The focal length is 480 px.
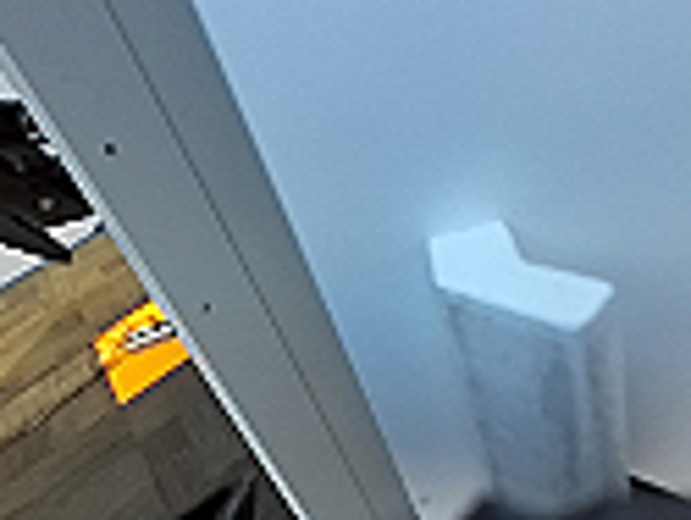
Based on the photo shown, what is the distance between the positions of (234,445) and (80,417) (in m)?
0.760

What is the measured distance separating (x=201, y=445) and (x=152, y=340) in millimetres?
685

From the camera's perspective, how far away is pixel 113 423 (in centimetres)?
173.1

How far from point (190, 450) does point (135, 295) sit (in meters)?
1.153

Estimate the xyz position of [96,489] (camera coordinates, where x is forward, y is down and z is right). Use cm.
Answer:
(150.7, 73.3, -79.5)

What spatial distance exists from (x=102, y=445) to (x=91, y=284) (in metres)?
1.296

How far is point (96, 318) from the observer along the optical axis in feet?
7.822

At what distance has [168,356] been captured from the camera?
6.357ft

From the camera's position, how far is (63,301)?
266.2cm

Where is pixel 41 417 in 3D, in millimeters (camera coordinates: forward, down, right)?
(1890, 632, -1220)

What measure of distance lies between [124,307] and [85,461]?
2.985ft

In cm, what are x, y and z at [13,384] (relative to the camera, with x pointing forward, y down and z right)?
(215.0, 56.9, -151.6)

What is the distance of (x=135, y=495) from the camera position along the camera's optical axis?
1443 millimetres

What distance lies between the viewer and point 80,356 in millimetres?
2152

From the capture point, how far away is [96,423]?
1.760 meters

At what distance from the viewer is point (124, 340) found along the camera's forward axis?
212.5 centimetres

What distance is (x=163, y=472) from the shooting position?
148.0 centimetres
